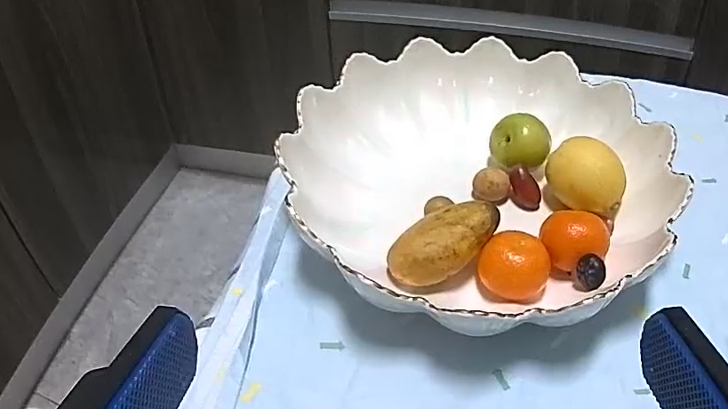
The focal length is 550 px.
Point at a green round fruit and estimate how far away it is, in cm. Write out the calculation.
Pixel: (521, 140)
Edges: (490, 141), (550, 141)
Apparent span = 550 - 490 = 60 px
True span ≈ 4.6 cm
Distance = focal length * true span / apparent span = 550 * 4.6 / 60 = 42.2 cm
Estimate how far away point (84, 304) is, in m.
0.861
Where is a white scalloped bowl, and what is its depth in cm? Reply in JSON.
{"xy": [397, 135], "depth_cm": 45.2}
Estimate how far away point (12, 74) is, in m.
0.620
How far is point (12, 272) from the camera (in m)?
0.653
